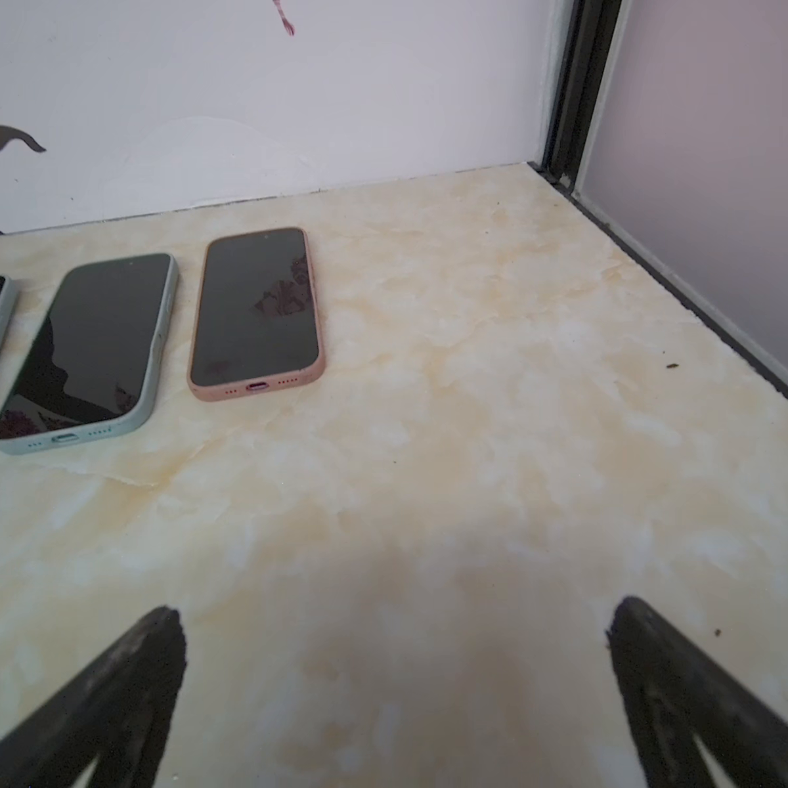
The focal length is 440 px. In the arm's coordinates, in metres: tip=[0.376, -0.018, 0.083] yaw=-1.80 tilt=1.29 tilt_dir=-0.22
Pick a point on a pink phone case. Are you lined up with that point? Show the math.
Pink phone case: pixel (292, 379)
Going straight down, the gripper lands at: (397, 714)
Offset right in the image ~ -0.053 m
Offset up in the image ~ 0.140 m
Image right, in the arm's axes = (cos(yaw), sin(yaw)) = (cos(-1.80), sin(-1.80)) = (-0.227, -0.974)
Image up, in the arm's axes = (-sin(yaw), cos(yaw)) = (0.974, -0.227)
Move = offset right * image right + offset up * image up = -0.053 * (-0.227, -0.974) + 0.140 * (0.974, -0.227) = (0.148, 0.020) m
Target = tip + move = (0.376, -0.018) + (0.148, 0.020) = (0.524, 0.002) m
Length of the move = sqrt(0.148**2 + 0.020**2) = 0.149 m
Lined up (within 0.02 m)? 0.149 >= 0.02, so no
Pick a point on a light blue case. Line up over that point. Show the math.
Light blue case: pixel (126, 422)
Going straight down, the gripper lands at: (397, 714)
Offset right in the image ~ -0.134 m
Offset up in the image ~ 0.115 m
Image right, in the arm's axes = (cos(yaw), sin(yaw)) = (cos(-1.80), sin(-1.80)) = (-0.227, -0.974)
Image up, in the arm's axes = (-sin(yaw), cos(yaw)) = (0.974, -0.227)
Move = offset right * image right + offset up * image up = -0.134 * (-0.227, -0.974) + 0.115 * (0.974, -0.227) = (0.142, 0.104) m
Target = tip + move = (0.376, -0.018) + (0.142, 0.104) = (0.518, 0.086) m
Length of the move = sqrt(0.142**2 + 0.104**2) = 0.176 m
Already lined up (within 0.02 m)? 0.176 >= 0.02, so no
